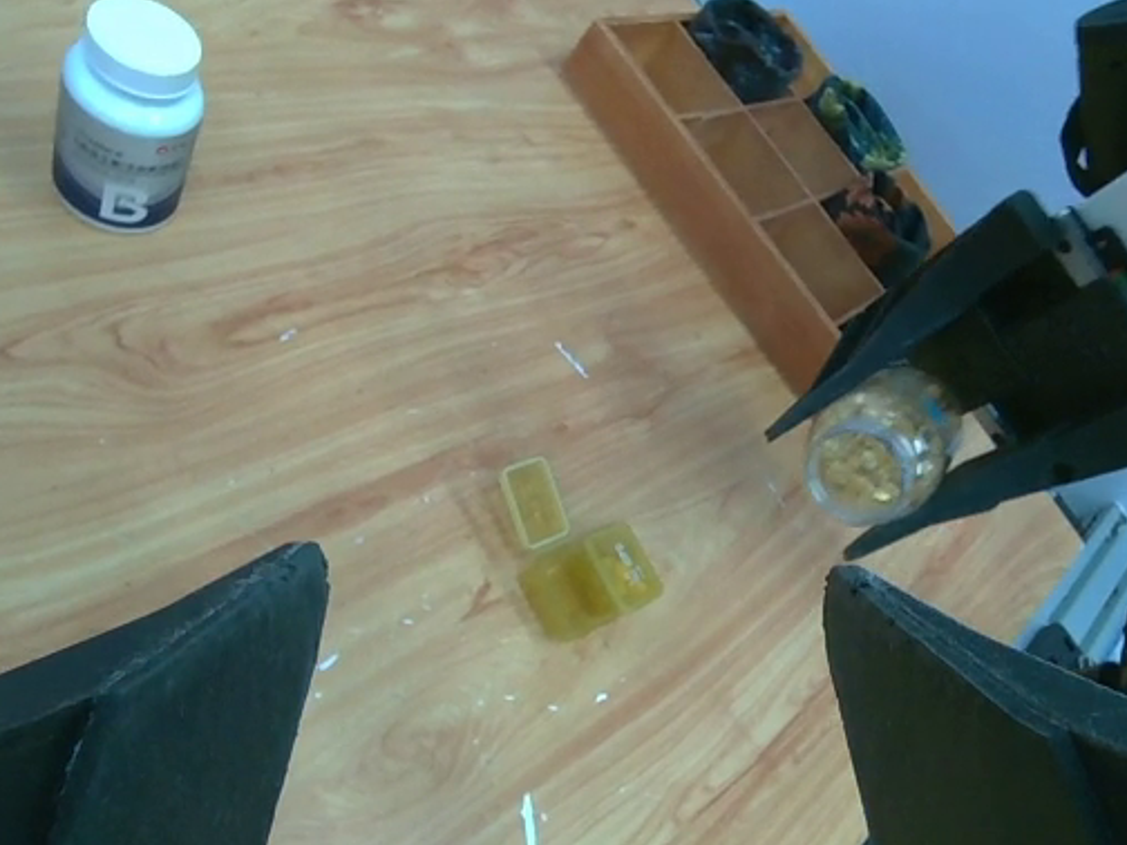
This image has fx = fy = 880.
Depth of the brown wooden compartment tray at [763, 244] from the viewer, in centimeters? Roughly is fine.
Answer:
about 56 cm
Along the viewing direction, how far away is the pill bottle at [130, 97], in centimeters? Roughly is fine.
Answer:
about 32 cm
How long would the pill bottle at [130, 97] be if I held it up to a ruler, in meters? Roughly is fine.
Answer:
about 0.09 m
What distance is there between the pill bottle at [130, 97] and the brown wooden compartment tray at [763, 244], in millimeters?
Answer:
about 369 mm
